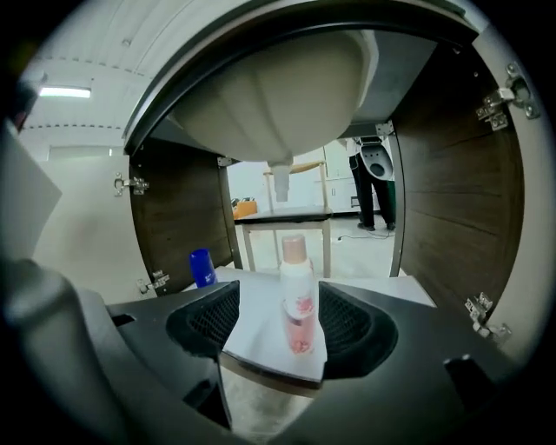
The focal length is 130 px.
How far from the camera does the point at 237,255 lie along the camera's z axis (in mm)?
646

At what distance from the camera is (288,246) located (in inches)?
6.27

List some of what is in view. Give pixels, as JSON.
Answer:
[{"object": "upright bottle", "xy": [295, 300]}]

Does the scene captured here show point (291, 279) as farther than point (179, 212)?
No

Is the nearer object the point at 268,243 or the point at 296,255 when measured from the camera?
the point at 296,255

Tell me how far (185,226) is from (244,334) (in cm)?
38.7

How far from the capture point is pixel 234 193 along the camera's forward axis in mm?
3541

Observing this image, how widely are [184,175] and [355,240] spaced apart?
1.403 m

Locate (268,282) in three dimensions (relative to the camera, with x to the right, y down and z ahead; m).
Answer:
(-0.032, 0.204, 0.403)

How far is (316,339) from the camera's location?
19.9 centimetres

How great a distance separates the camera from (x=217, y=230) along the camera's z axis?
549 millimetres

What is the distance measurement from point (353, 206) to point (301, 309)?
2.288 meters

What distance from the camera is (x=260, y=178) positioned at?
124.79 inches

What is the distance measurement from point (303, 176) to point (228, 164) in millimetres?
2410

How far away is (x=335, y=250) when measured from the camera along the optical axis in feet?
3.402

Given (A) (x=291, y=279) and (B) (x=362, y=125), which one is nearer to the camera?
(A) (x=291, y=279)

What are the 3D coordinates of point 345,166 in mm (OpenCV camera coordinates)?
(1399, -1108, 2427)

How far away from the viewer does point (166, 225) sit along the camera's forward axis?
1.120ft
